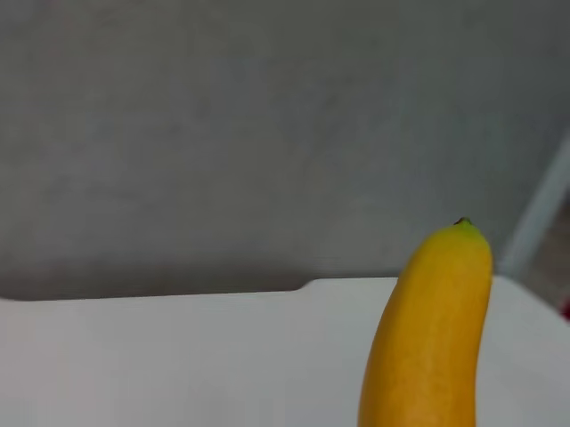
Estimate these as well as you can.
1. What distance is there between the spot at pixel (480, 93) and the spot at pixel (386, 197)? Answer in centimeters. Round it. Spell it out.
fourteen centimetres
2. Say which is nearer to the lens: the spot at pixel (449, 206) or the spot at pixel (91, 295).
the spot at pixel (91, 295)
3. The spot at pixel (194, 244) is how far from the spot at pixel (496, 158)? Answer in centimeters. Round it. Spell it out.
thirty-five centimetres
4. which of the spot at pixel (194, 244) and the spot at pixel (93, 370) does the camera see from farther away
the spot at pixel (194, 244)
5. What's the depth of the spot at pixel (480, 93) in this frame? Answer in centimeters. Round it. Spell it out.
fifty-six centimetres
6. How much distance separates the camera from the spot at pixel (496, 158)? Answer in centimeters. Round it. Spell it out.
sixty-two centimetres
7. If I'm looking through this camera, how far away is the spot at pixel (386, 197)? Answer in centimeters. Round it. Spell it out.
fifty-nine centimetres
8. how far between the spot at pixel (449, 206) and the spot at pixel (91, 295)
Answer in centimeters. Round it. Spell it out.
forty centimetres
